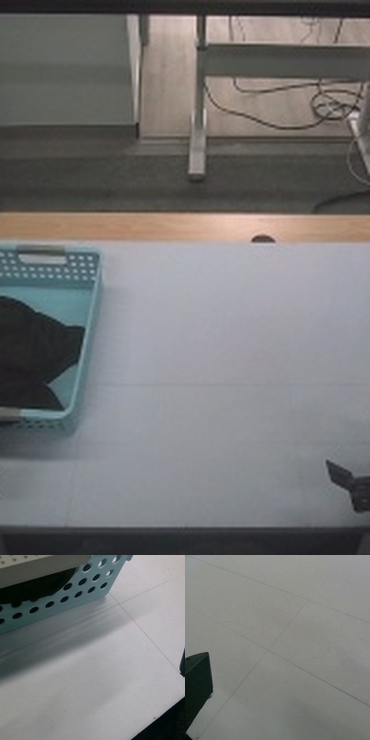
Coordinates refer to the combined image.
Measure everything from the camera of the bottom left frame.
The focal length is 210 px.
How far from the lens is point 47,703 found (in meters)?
0.15

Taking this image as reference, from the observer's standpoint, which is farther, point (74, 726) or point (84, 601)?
point (84, 601)

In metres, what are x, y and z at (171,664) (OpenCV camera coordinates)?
(0.072, 0.016, 0.202)

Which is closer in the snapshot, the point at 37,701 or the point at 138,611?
the point at 37,701

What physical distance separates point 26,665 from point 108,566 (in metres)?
0.11

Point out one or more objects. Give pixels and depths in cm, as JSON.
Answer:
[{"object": "grey handle", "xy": [22, 564], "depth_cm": 10.6}]

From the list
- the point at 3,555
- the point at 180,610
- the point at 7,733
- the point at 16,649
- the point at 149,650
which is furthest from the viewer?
the point at 180,610

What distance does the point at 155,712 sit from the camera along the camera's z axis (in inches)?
6.87

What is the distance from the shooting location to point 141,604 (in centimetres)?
23.3

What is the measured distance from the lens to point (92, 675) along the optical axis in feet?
0.58

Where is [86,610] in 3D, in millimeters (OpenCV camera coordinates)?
(-6, -37, 209)

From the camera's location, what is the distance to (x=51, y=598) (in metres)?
0.17

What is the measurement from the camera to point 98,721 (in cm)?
15.8

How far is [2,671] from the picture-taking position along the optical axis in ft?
0.52

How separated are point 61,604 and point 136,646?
0.08m

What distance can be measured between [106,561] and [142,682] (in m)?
0.11

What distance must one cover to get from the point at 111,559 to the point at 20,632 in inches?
3.86

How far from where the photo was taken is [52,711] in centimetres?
15.3
